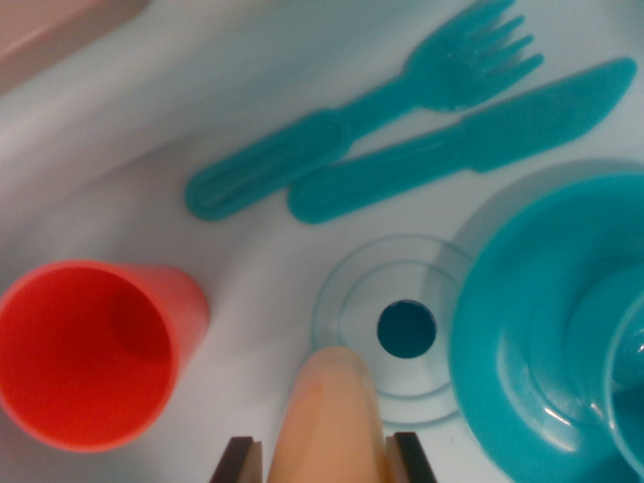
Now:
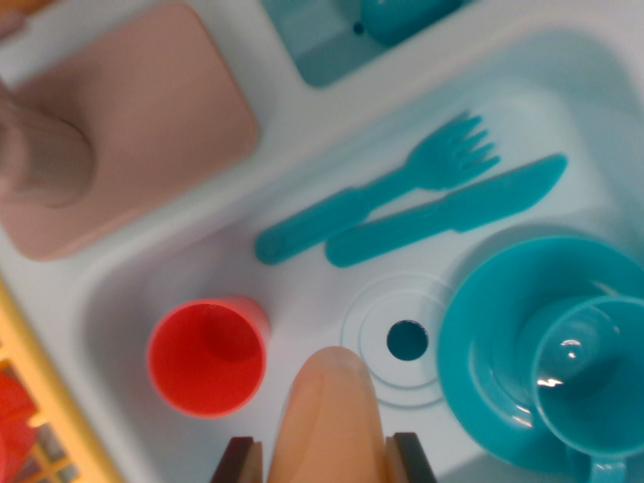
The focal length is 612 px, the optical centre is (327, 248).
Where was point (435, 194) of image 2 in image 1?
[446, 117]
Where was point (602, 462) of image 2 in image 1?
out of view
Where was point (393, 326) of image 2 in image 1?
[386, 309]
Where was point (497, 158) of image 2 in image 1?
[538, 59]
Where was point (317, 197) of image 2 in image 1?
[275, 122]
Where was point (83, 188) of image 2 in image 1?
out of view
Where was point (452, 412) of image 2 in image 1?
[472, 432]
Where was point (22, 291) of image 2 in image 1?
out of view
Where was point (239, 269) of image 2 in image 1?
[163, 227]
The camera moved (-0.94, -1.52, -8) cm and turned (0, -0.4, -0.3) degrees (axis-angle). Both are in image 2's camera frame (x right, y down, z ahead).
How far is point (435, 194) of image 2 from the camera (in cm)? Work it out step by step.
Match in image 1: (446, 117)
Lens distortion: small
Corrected for the turn = (446, 117) rotated by (0, 0.4, 0.3) degrees = (451, 117)
Parallax in y = 117 − 194 = -77 px
Pixels from centre = 117 − 248 = -131 px
Depth = (focal length × move down − pixels from centre × move ahead) ÷ parallax = (612 × (-1.52) − (-131) × (-8)) ÷ (-77) = (-930.24 − 1048) ÷ (-77) = -1978.24 ÷ (-77) = 25.7 cm
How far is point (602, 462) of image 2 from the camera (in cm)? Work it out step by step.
Match in image 1: out of view, so can't triangulate
Depth by eye ≈ 22.3 cm
